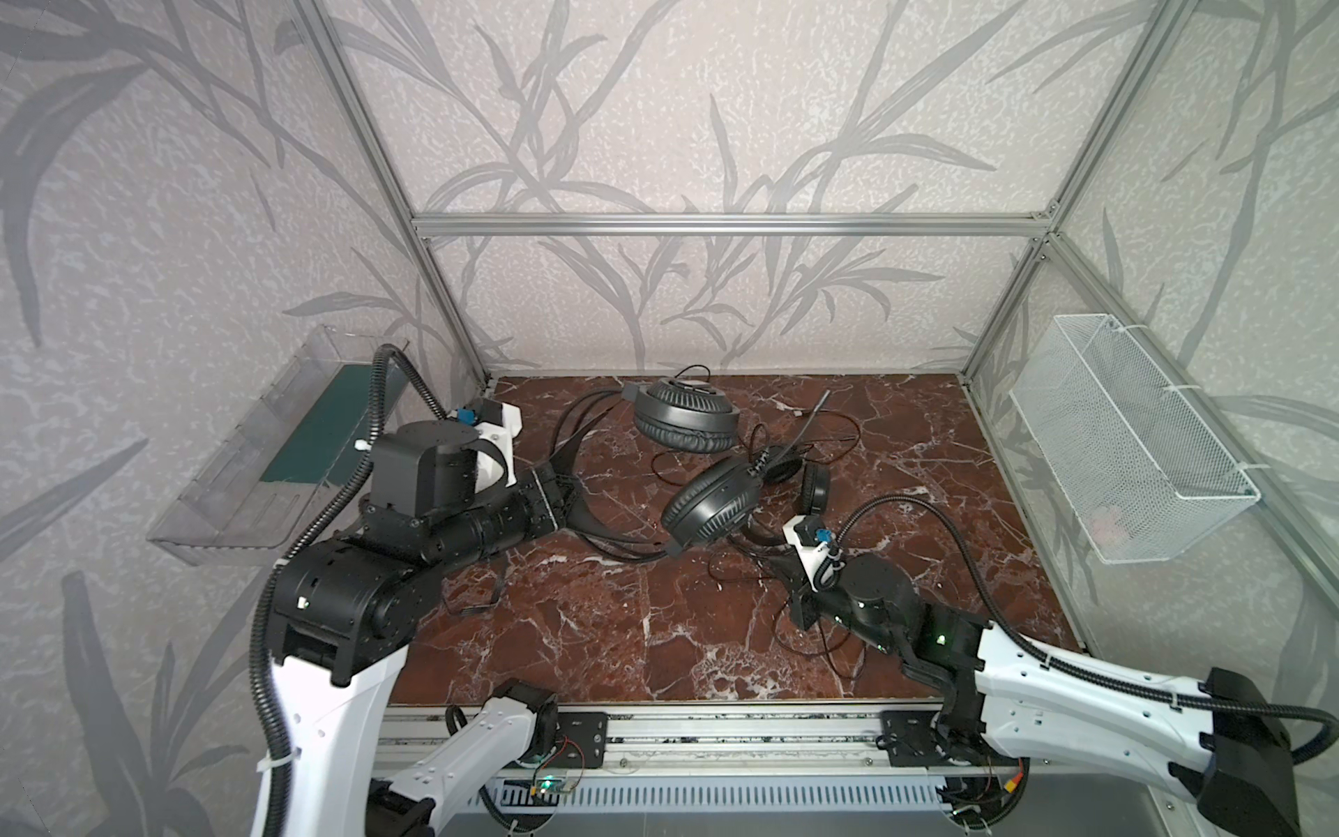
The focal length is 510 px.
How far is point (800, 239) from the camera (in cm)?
101.9
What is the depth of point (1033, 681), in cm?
50.6
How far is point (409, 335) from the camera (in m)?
1.000
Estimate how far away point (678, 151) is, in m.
0.886
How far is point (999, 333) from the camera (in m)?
1.147
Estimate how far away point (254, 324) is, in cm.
65.4
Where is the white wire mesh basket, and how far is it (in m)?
(1131, 491), 0.790 m
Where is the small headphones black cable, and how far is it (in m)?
(798, 413), 1.160 m
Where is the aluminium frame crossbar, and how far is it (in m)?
(423, 224), 0.957 m
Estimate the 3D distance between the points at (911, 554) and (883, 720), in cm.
29.0
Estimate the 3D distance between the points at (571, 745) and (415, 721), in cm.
25.3
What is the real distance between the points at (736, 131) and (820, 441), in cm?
61.8
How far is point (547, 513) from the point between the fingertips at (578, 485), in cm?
10.9
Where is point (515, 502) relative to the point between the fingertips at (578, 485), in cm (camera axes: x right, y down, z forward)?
-3.1, 0.1, -10.7
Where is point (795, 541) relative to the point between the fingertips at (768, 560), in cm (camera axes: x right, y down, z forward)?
2.1, -5.2, -10.1
